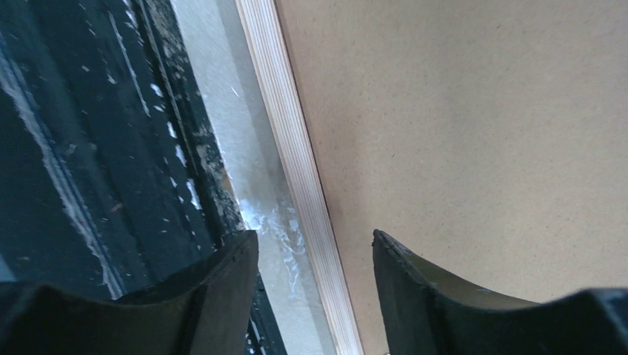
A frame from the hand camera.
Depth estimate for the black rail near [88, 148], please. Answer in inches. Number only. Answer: 6.4
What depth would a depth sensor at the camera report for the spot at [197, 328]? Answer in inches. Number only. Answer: 2.8
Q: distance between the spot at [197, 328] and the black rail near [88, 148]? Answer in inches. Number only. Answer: 5.4
